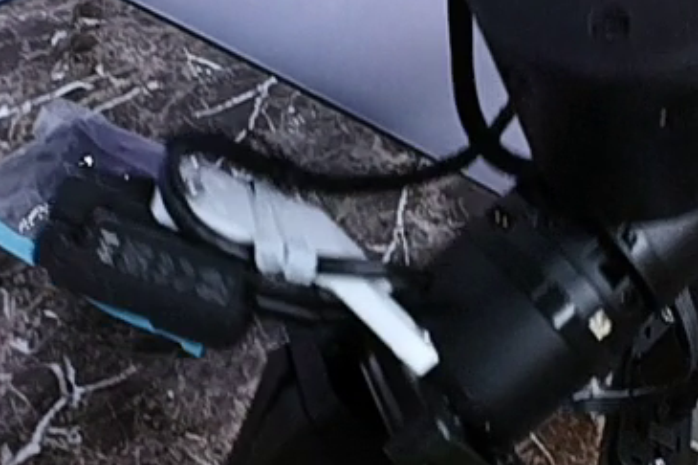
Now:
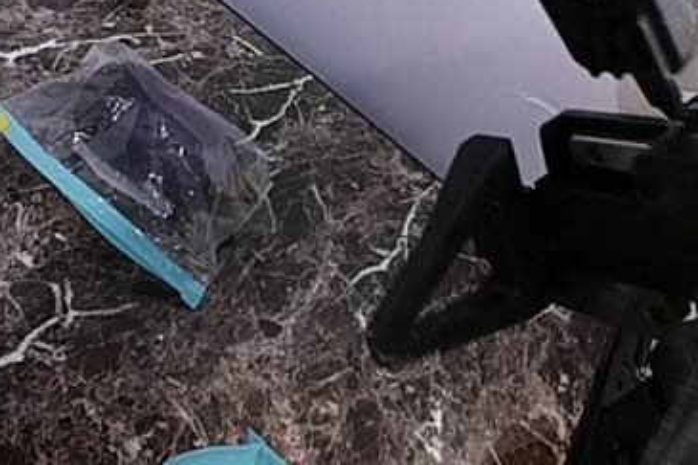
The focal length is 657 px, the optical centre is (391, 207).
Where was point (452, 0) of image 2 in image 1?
out of view
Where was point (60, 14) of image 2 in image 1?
[6, 78]
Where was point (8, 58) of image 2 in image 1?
out of view
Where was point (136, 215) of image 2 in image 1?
hidden
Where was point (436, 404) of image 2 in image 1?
hidden
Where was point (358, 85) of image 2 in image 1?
[325, 74]
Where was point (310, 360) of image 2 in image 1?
hidden
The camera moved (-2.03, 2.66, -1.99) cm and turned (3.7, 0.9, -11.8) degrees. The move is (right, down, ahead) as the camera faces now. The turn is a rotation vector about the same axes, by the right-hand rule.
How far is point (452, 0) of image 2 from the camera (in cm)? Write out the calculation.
In image 1: out of view, so can't triangulate
Depth by eye ≈ 66.3 cm
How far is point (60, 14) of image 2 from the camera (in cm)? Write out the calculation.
In image 1: (6, 78)
Lens distortion: too large to triangulate
Depth by eye ≈ 54.3 cm
